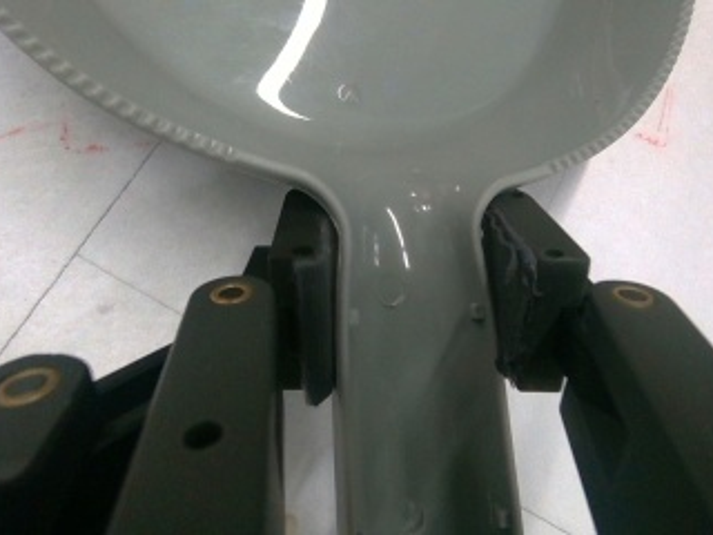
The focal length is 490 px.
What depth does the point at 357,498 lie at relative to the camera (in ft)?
0.26

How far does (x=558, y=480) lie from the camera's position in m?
0.12

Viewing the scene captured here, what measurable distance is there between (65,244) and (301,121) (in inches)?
2.24

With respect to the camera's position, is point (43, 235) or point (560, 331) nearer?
point (560, 331)

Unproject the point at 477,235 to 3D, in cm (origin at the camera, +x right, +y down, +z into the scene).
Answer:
(2.4, -0.6, 9.3)

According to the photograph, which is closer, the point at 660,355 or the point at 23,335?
the point at 660,355

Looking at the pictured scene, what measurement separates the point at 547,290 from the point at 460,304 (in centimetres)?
1.8

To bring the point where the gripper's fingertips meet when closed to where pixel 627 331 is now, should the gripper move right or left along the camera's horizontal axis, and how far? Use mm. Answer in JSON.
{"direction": "right", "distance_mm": 30}

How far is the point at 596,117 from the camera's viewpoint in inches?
4.28

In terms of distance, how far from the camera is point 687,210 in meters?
0.15

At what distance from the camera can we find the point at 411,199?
98 millimetres

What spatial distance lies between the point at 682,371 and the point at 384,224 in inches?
2.15

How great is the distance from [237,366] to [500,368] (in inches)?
1.92

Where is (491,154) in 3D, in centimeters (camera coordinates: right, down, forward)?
(3.0, -2.5, 10.8)

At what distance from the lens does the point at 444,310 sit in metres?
0.09

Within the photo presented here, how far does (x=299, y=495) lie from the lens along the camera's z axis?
108mm

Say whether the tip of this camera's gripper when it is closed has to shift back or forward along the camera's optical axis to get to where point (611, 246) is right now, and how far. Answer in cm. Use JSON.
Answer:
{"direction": "forward", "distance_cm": 3.0}

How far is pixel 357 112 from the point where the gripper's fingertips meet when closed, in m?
0.03

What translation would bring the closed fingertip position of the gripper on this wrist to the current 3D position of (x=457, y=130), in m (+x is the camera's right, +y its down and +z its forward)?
(0.017, -0.029, 0.011)

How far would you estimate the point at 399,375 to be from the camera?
0.09 meters

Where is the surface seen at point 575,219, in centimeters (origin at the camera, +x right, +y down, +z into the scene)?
(6.3, -1.4, 13.6)

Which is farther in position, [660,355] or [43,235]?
[43,235]

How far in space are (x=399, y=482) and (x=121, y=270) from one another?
0.07m

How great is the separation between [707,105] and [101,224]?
0.600 feet

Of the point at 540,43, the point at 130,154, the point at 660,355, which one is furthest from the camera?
the point at 540,43

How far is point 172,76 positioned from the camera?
10.3cm

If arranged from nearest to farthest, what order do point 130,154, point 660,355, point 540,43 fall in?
point 660,355
point 130,154
point 540,43
